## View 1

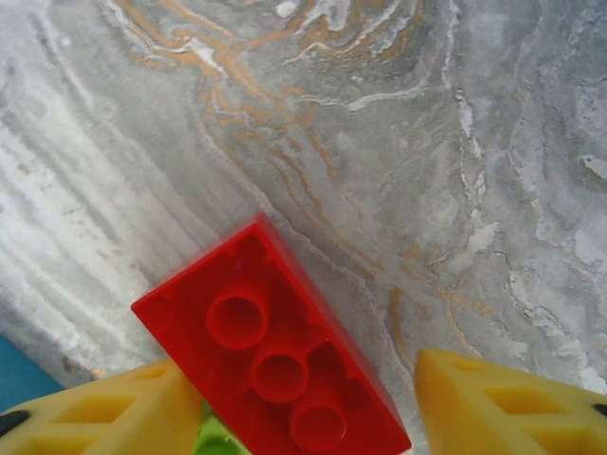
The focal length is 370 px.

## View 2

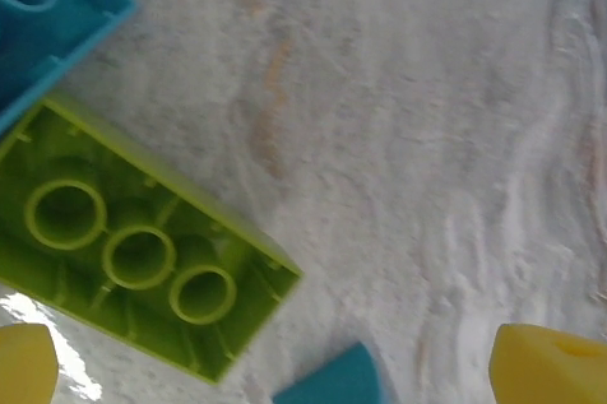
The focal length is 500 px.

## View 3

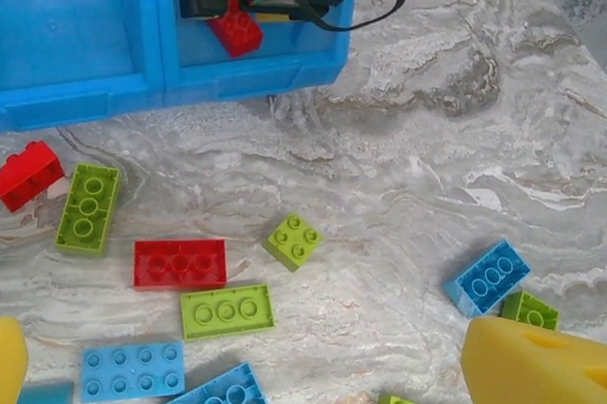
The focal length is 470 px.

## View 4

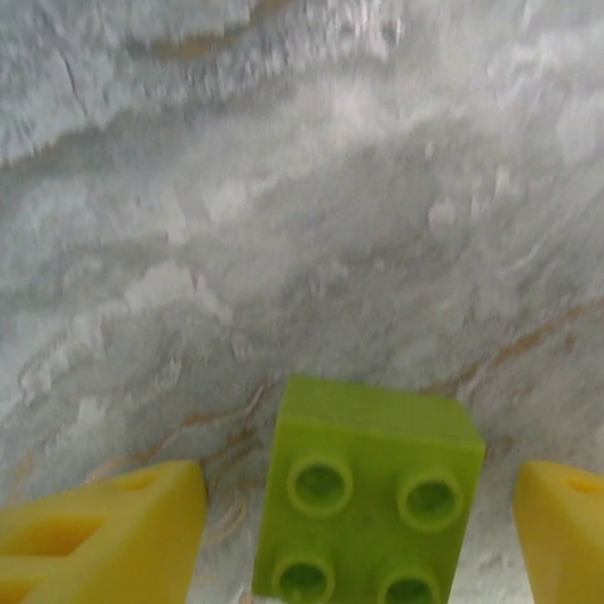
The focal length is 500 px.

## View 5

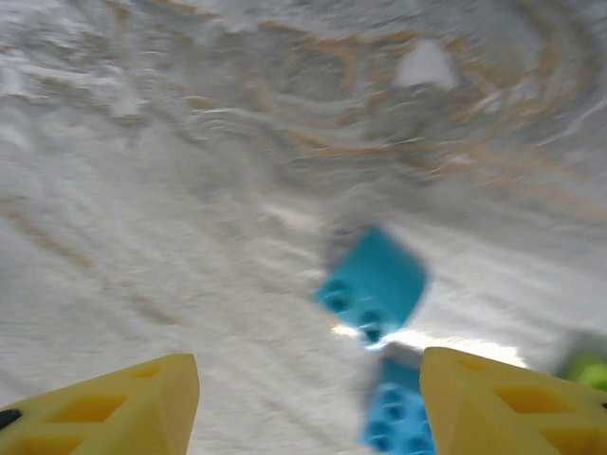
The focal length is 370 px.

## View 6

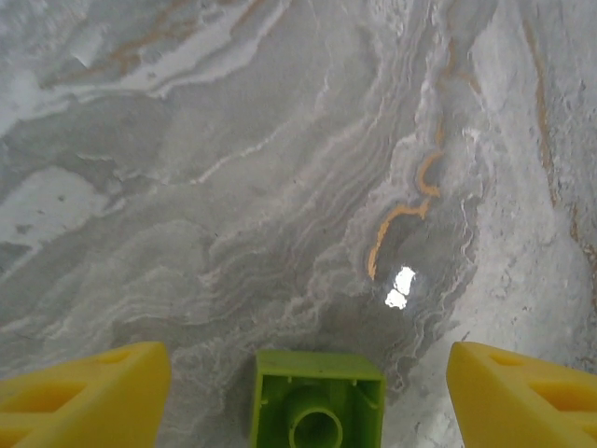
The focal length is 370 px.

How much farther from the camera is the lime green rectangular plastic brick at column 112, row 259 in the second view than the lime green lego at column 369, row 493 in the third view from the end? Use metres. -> 0.023
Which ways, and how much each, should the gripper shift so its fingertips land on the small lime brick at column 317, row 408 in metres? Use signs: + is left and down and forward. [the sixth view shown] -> [-0.002, 0.006, -0.009]
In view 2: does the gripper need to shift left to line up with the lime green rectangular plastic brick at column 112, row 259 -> yes
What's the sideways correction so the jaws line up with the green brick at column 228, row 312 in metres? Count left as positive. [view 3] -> 0.010
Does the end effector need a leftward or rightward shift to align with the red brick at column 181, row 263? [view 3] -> left
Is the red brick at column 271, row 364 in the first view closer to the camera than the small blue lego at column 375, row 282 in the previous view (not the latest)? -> yes
